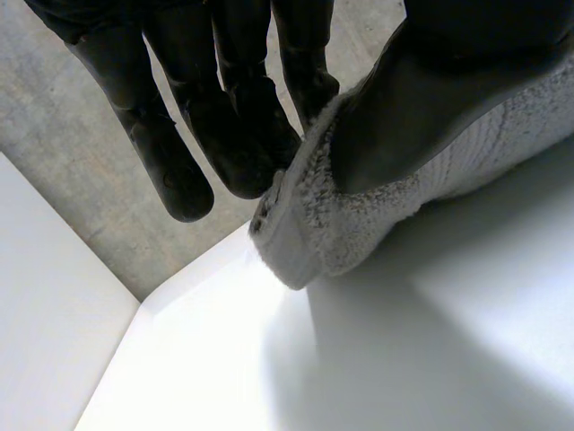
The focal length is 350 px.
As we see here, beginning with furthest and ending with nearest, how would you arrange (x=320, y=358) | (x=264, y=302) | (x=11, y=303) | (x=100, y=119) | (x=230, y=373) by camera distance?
(x=100, y=119)
(x=11, y=303)
(x=264, y=302)
(x=230, y=373)
(x=320, y=358)

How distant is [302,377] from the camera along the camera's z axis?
193mm

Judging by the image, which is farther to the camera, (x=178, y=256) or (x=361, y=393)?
(x=178, y=256)

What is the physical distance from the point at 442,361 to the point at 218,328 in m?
0.22

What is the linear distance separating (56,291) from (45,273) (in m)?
0.03

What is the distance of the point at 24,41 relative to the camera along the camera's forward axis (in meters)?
0.52

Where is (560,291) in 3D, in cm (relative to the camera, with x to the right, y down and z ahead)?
(10.7, 2.9, 13.7)

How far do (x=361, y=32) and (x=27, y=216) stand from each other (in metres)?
0.59

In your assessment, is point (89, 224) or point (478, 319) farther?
point (89, 224)

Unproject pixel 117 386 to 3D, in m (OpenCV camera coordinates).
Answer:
(-0.175, 0.172, 0.358)

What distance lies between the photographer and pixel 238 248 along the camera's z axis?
1.655 ft

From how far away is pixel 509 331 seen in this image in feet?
0.45

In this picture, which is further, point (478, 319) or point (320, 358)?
point (320, 358)

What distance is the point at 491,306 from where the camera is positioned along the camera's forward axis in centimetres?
15.1

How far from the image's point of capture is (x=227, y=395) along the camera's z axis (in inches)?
8.82

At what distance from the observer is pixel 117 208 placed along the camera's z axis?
1.930 feet

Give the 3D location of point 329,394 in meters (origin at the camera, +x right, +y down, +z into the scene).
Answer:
(0.020, 0.086, 0.171)

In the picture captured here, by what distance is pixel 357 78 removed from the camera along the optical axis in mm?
610

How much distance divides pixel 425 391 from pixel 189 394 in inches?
7.06

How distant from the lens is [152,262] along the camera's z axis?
0.62 meters

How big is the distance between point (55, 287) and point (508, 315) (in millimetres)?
498

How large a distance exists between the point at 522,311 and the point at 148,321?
0.46 m

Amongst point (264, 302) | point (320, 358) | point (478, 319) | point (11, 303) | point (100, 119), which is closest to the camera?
point (478, 319)
